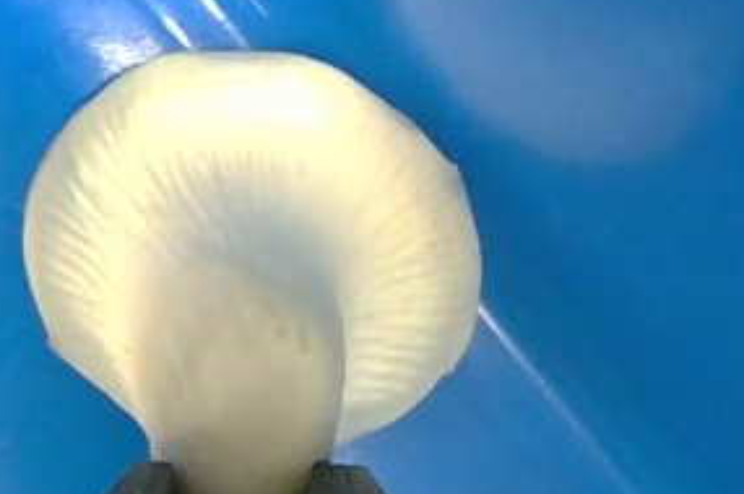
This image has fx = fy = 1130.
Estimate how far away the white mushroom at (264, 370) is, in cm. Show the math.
Real size ≈ 5.1 cm
Edges: (126, 413), (477, 306)
Size in the image = √((477 − 126)² + (413 − 306)²) = 367 px
Depth = focal length × real size ÷ size in the image = 1130 × 5.1 ÷ 367 = 15.7 cm
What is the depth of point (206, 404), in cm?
14.2
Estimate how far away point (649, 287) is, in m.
0.152
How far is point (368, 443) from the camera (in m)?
0.183
